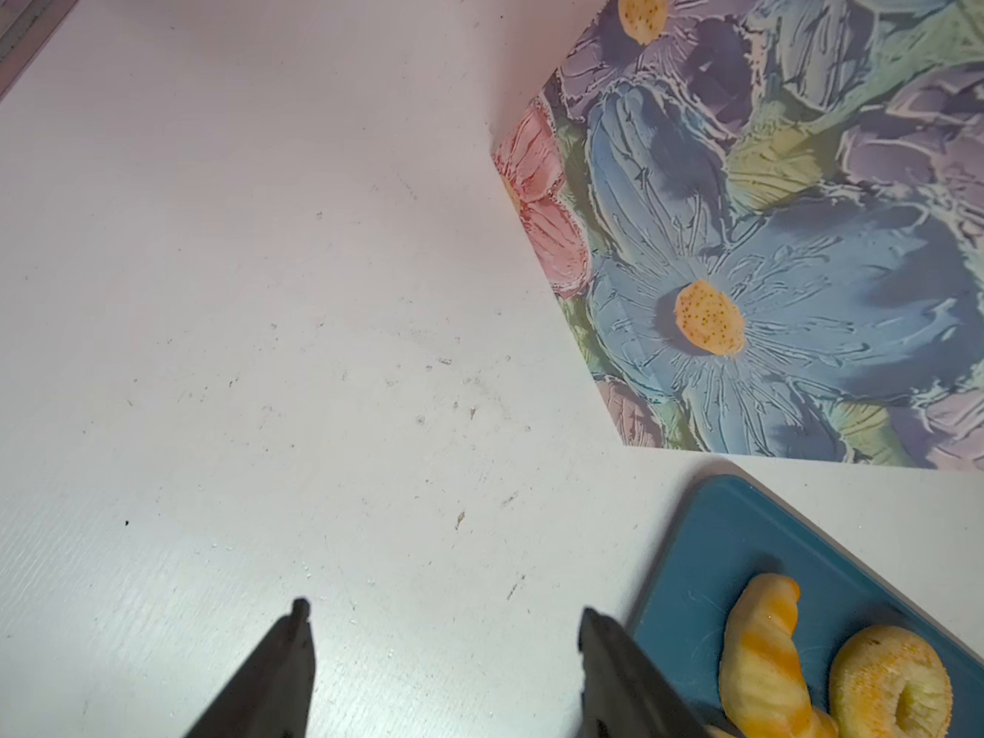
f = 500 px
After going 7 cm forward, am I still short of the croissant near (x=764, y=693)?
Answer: yes
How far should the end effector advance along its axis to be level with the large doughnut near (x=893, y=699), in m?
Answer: About 0.150 m along the axis.
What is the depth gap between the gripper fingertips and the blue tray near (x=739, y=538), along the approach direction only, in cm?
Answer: Roughly 20.6 cm.
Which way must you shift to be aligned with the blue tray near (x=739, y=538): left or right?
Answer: Right!
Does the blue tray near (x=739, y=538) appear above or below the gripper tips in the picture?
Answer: In the picture, the blue tray near (x=739, y=538) is above the gripper tips.
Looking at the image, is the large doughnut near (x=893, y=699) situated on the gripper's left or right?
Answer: From what I can see, right.
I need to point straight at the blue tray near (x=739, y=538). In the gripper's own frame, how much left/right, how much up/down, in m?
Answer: The sideways and vertical offset from the gripper's axis to the blue tray near (x=739, y=538) is 0.214 m to the right and 0.179 m down.
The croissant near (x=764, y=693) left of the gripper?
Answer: no
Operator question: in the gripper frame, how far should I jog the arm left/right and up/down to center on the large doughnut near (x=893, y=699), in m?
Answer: Shift 0.316 m to the right and 0.265 m down.
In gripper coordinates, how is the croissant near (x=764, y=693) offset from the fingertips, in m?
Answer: Measured from the fingertips in gripper coordinates, the croissant near (x=764, y=693) lies 0.205 m to the right, 0.231 m down and 0.133 m forward.
